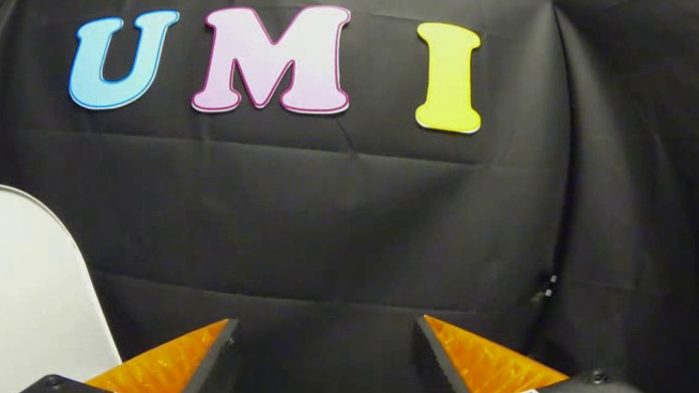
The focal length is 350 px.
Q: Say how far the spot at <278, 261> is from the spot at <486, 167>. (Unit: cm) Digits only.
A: 50.4
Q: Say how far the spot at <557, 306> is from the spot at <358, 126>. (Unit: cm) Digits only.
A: 69.4
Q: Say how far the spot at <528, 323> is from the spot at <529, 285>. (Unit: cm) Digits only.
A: 12.3
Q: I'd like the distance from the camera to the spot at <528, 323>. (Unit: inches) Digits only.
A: 29.2
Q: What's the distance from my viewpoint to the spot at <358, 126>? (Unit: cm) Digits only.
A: 71.9
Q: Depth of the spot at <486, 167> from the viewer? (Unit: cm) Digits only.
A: 73.0
